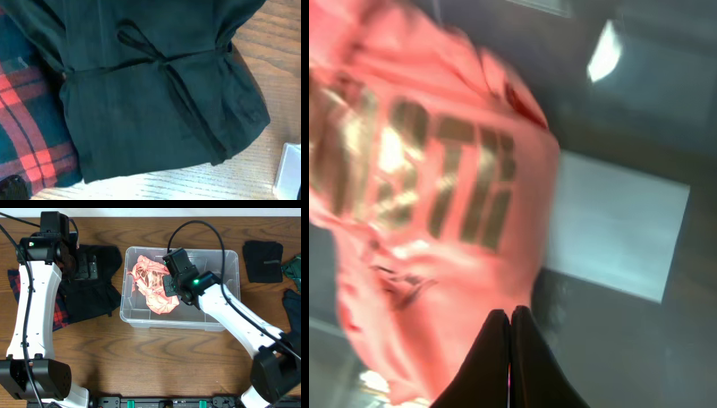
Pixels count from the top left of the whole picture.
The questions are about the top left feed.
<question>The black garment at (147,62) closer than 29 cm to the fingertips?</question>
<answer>Yes</answer>
